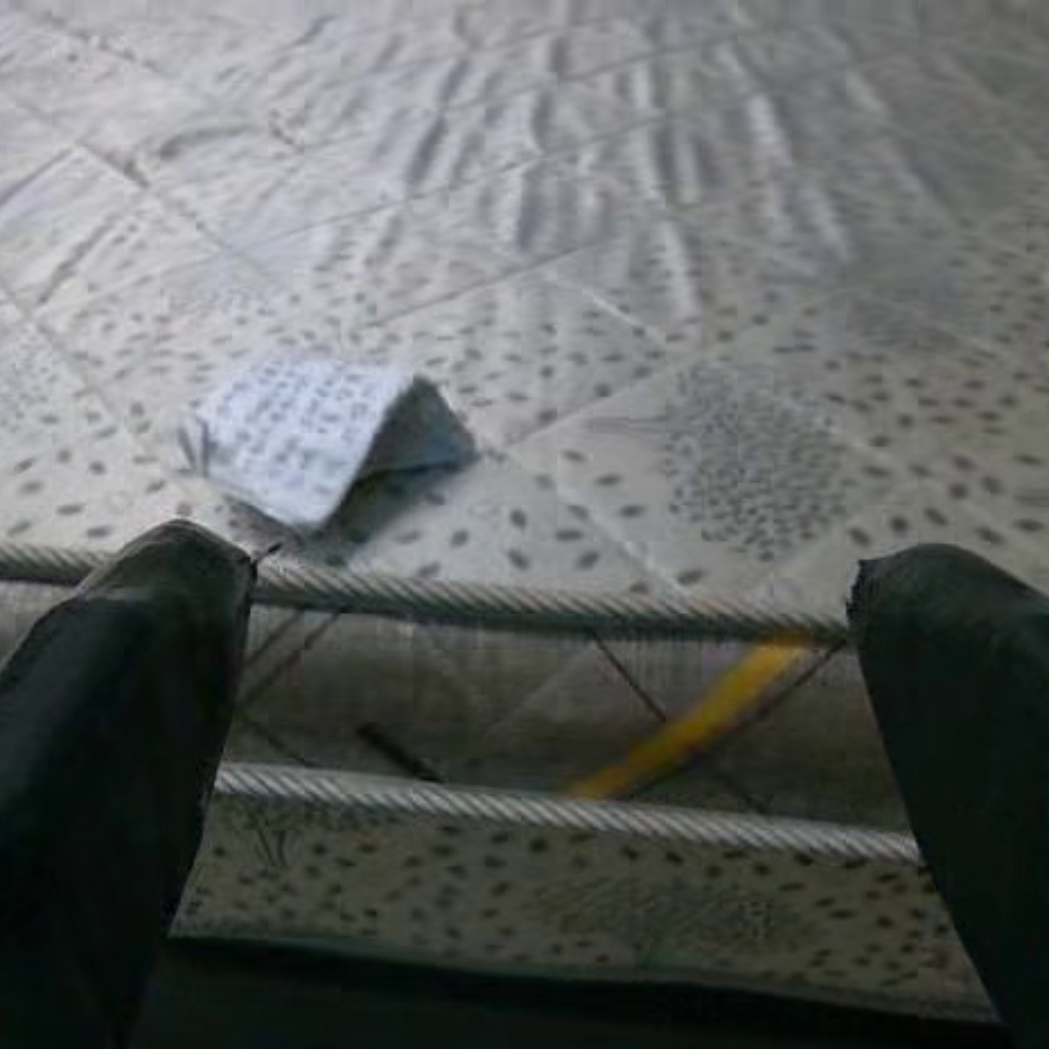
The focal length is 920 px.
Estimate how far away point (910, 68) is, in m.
0.63
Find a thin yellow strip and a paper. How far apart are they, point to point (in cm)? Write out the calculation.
Thin yellow strip: pixel (759, 671), depth ≈ 26.5 cm
Paper: pixel (301, 427), depth ≈ 29.2 cm
Offset in the image plane ≈ 15.7 cm
Depth offset = 29.2 - 26.5 = 2.7 cm
Distance = sqrt(offset in the image plane^2 + depth offset^2) = sqrt(15.7^2 + 2.7^2) = 15.9 cm
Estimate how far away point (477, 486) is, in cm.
31.0
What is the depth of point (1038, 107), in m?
0.58
